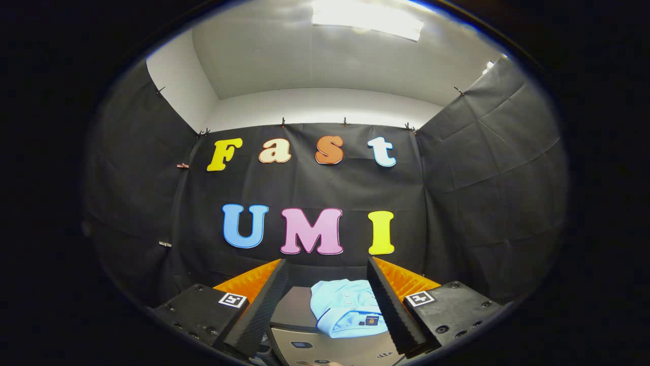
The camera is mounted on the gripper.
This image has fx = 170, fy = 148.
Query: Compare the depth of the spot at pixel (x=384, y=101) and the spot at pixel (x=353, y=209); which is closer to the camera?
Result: spot at pixel (x=353, y=209)
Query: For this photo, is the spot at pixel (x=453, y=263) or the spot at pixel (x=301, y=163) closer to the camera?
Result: spot at pixel (x=453, y=263)
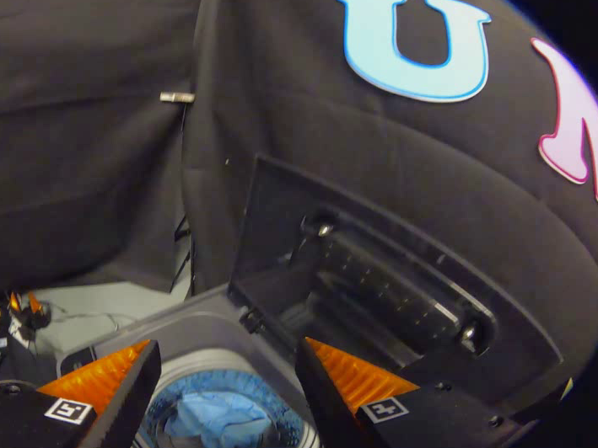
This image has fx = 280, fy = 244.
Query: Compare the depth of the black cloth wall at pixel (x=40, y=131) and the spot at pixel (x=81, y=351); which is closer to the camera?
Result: spot at pixel (x=81, y=351)
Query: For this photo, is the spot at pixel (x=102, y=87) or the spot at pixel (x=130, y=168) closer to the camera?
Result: spot at pixel (x=102, y=87)
